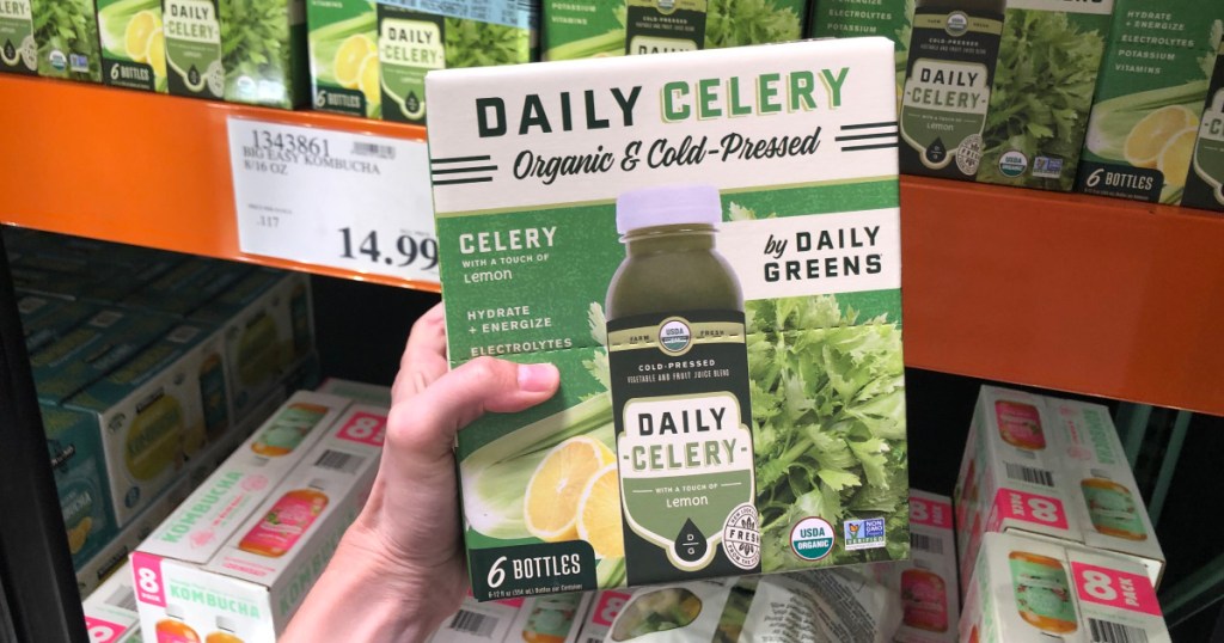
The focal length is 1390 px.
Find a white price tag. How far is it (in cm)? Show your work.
Pixel: (335, 200)
Edge pixels: (232, 163), (438, 242)
Span in the image = sqrt((438 - 232)**2 + (242 - 163)**2) = 221 px
Actual span ~ 11.4 cm
Depth = focal length * actual span / span in the image = 1390 * 11.4 / 221 = 71.7 cm
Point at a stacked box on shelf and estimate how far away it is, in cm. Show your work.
Pixel: (259, 533)
Edge pixels: (142, 629), (385, 426)
Span in the image = sqrt((385 - 142)**2 + (629 - 426)**2) = 317 px
Actual span ~ 19.2 cm
Depth = focal length * actual span / span in the image = 1390 * 19.2 / 317 = 84.2 cm
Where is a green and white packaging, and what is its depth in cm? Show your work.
Pixel: (730, 347)
Edge pixels: (672, 57), (686, 577)
Span in the image = sqrt((686 - 672)**2 + (577 - 57)**2) = 520 px
Actual span ~ 22.3 cm
Depth = focal length * actual span / span in the image = 1390 * 22.3 / 520 = 59.6 cm
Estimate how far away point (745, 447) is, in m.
0.61
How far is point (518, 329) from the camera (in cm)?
60.1
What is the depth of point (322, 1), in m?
0.71
